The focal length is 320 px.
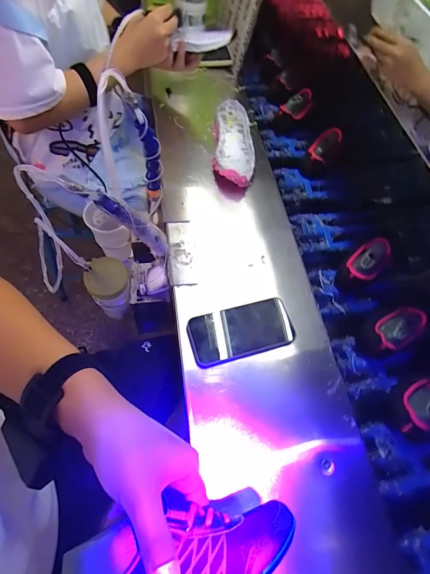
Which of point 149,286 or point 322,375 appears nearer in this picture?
point 322,375

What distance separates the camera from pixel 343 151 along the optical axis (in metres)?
0.942

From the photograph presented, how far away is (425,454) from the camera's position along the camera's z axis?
48.8cm

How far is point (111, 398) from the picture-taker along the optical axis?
279 millimetres

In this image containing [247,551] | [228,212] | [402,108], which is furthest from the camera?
[402,108]

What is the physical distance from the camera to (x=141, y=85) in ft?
3.229

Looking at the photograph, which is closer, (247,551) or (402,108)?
(247,551)

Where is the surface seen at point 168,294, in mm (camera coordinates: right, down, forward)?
(-85, 13, 574)

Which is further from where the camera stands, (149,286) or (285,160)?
(285,160)

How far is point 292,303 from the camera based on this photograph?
554 mm

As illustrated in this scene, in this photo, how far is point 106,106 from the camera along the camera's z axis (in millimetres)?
728

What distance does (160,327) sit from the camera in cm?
69.7

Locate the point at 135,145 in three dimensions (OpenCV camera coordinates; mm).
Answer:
(-215, -384, 858)

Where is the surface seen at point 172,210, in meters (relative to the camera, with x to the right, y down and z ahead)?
(-0.081, -0.147, 0.610)

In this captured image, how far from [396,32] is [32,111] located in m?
0.833

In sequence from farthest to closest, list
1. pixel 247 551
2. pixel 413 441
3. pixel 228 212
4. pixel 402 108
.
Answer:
pixel 402 108
pixel 228 212
pixel 413 441
pixel 247 551

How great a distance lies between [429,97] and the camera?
0.847 meters

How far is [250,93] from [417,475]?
964 millimetres

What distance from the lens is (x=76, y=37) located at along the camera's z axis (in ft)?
1.863

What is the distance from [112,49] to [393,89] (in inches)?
29.08

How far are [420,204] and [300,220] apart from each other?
0.294 meters

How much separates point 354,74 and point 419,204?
1.292 feet

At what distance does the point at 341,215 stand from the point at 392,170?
0.364 m
